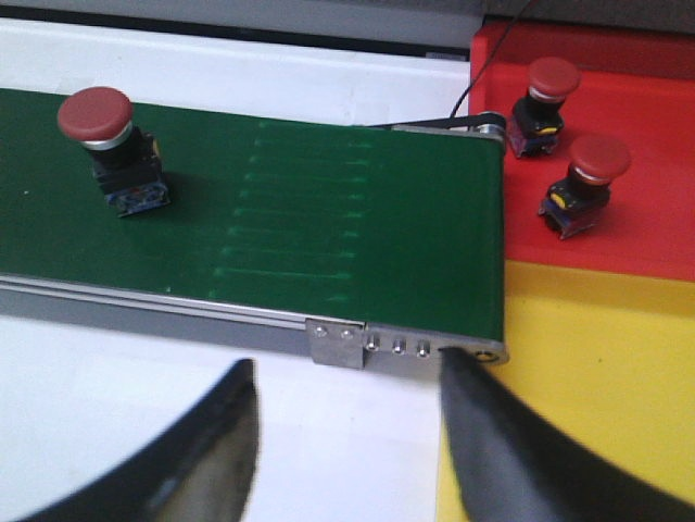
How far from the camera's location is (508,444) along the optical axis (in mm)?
77

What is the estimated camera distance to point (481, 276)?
1.030 ft

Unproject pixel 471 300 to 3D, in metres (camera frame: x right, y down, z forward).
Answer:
(0.073, 0.030, 0.306)

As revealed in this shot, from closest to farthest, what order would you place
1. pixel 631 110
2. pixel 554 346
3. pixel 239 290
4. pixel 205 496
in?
pixel 205 496
pixel 239 290
pixel 554 346
pixel 631 110

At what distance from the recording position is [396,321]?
0.981 feet

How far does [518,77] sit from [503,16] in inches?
2.21

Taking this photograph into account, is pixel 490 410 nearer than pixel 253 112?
Yes

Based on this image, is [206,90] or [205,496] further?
[206,90]

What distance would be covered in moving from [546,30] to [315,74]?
8.28 inches

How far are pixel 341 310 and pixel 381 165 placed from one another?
110mm

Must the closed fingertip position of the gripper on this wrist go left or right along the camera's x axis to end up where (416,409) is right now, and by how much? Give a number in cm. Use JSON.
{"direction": "right", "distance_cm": 4.3}

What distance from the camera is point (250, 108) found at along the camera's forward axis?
48.4 centimetres

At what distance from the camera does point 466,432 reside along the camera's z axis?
8.0 centimetres

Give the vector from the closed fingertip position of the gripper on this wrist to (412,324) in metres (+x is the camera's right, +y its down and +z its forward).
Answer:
(0.035, 0.010, 0.181)

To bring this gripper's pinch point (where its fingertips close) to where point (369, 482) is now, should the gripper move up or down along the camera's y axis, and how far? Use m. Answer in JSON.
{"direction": "down", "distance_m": 0.106}

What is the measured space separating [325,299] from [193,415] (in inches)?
8.66

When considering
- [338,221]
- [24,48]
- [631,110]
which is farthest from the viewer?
[24,48]

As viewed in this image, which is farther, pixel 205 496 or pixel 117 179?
pixel 117 179

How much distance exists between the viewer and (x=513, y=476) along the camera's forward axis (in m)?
0.072

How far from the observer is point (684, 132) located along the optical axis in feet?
1.518

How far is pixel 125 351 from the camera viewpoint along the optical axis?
1.203ft

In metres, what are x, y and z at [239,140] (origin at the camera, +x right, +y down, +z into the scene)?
(-0.073, -0.075, 0.371)

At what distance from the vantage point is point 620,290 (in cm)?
36.2

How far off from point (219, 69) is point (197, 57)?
0.030m

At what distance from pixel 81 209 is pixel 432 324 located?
0.756 feet

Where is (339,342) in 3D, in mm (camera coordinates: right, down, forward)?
(-3, 56, 318)

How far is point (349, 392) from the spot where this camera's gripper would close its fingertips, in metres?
0.240
